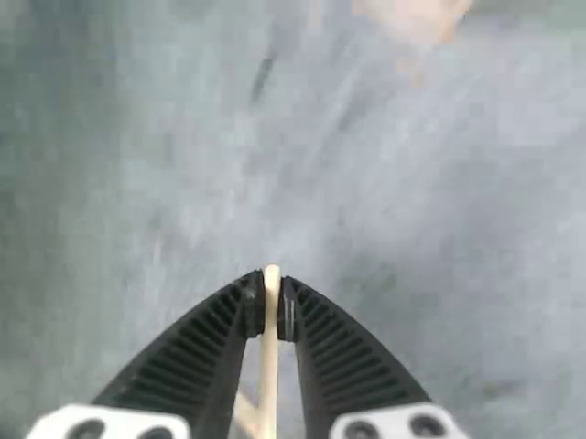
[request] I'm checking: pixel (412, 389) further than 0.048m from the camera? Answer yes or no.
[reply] yes
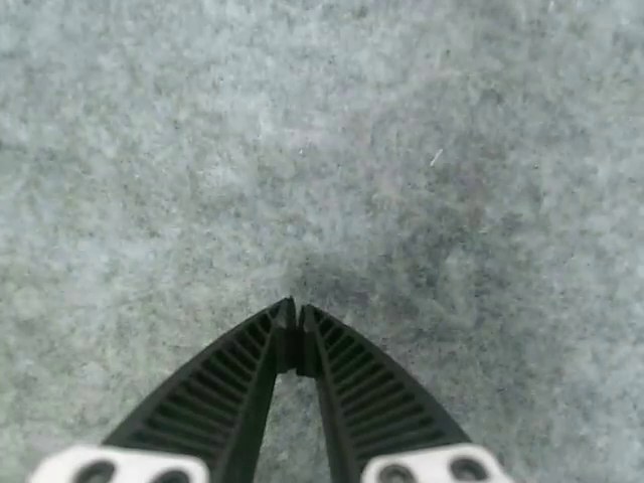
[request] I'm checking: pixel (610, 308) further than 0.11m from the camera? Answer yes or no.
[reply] yes
